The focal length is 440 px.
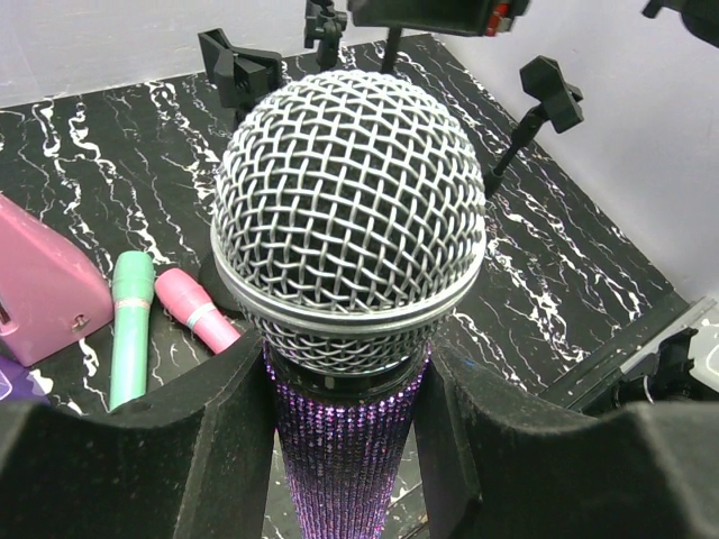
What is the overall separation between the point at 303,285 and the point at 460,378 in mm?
42

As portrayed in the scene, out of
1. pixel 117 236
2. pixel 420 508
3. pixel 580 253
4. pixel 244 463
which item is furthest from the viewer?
pixel 580 253

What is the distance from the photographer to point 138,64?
671mm

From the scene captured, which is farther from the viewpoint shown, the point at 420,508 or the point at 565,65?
the point at 565,65

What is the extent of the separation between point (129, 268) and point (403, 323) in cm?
48.9

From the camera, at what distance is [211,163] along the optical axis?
64.1 centimetres

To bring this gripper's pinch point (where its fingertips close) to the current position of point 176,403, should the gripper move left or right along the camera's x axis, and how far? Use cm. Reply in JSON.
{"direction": "left", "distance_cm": 2.8}

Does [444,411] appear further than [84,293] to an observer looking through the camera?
No

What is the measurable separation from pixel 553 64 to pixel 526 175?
38.4 centimetres

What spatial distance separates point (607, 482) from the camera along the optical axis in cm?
4.0

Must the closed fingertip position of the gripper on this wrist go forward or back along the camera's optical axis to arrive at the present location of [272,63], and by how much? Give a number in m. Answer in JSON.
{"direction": "forward", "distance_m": 0.158}

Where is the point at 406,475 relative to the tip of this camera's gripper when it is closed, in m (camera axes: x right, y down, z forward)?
(0.063, 0.206, 0.336)

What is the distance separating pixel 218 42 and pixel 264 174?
0.31 meters

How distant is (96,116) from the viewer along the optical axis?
25.13 inches

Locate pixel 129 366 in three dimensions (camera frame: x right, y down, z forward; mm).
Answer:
(-229, 96, 451)

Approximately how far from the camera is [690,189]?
0.67 meters

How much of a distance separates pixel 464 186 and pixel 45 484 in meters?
0.07

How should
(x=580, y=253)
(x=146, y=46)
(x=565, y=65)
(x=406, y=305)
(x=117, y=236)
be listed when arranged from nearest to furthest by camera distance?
(x=406, y=305) → (x=117, y=236) → (x=146, y=46) → (x=580, y=253) → (x=565, y=65)

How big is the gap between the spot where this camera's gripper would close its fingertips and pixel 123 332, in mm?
396

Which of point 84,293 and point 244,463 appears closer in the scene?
point 244,463

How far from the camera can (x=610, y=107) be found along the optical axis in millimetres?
724

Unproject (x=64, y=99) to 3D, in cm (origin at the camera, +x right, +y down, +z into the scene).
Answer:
(-42.3, -25.7, 64.1)

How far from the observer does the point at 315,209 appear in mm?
68

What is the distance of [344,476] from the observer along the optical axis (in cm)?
12.1

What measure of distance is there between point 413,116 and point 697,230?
2.666ft

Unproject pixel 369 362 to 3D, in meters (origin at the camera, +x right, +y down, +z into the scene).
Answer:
(0.003, 0.017, 0.084)

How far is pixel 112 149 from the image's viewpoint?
2.018ft
